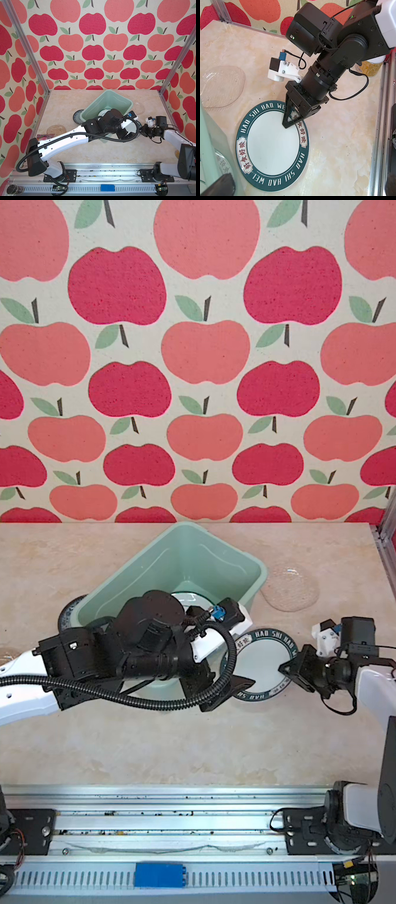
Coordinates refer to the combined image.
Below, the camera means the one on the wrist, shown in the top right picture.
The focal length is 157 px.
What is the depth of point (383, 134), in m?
0.406
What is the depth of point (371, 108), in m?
0.444
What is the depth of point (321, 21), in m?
0.247
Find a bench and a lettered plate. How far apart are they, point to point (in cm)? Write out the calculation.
Bench: pixel (335, 172), depth ≈ 35.7 cm
Lettered plate: pixel (272, 145), depth ≈ 38.2 cm
Offset in the image plane ≈ 15.7 cm
Depth offset = 38.2 − 35.7 = 2.5 cm
Distance = √(offset in the image plane² + depth offset²) = √(15.7² + 2.5²) = 15.9 cm
